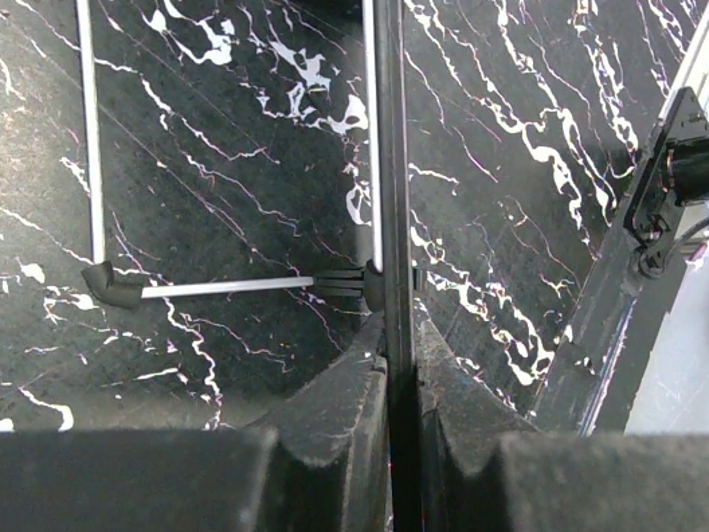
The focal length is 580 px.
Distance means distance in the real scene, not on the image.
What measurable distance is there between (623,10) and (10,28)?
1.616ft

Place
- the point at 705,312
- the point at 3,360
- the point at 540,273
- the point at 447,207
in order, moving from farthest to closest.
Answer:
the point at 705,312 > the point at 540,273 > the point at 447,207 > the point at 3,360

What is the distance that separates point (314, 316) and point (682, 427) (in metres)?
0.447

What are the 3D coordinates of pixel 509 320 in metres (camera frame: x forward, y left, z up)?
(0.406, -0.111, -0.039)

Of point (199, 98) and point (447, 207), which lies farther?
point (447, 207)

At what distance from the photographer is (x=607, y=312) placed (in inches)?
18.89

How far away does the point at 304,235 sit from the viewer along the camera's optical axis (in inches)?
12.31

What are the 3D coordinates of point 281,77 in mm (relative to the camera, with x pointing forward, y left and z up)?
(307, 38, 99)

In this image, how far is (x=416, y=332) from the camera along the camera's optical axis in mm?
123

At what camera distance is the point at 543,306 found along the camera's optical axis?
16.89 inches

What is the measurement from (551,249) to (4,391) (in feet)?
1.166

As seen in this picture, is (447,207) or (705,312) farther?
(705,312)

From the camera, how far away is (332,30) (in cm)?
32.6

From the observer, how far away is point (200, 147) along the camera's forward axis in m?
0.282

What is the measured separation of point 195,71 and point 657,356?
47.3cm

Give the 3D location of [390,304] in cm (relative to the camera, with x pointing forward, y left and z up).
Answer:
(11.4, -0.7, -0.7)

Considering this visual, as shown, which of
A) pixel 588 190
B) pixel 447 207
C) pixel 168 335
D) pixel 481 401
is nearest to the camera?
pixel 481 401

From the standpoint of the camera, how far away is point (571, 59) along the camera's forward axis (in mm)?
460

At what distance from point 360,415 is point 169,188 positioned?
216 millimetres

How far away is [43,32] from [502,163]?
0.284 metres

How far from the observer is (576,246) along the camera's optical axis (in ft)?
1.497

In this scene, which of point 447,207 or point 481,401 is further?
point 447,207

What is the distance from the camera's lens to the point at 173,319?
273mm
